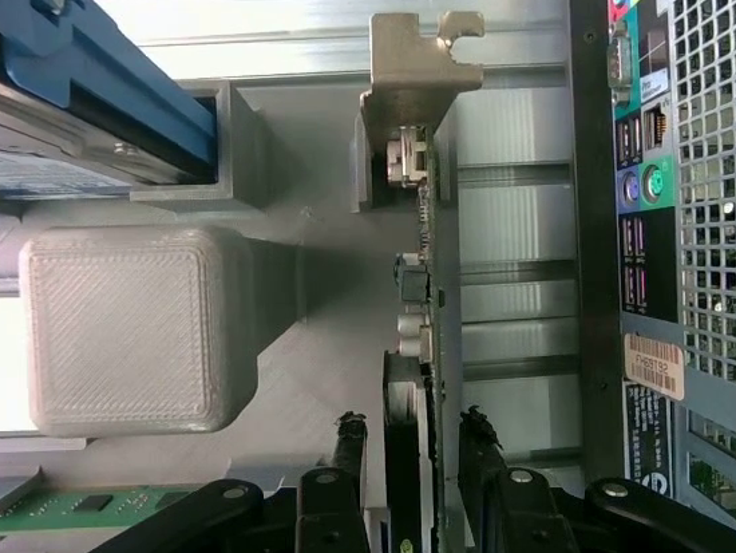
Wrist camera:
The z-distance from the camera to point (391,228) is eight inches.
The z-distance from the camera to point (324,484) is four inches.
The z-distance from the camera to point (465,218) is eight inches.
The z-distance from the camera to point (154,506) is eight inches.
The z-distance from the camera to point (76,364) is three inches.
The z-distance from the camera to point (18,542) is eight inches.
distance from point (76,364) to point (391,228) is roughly six inches
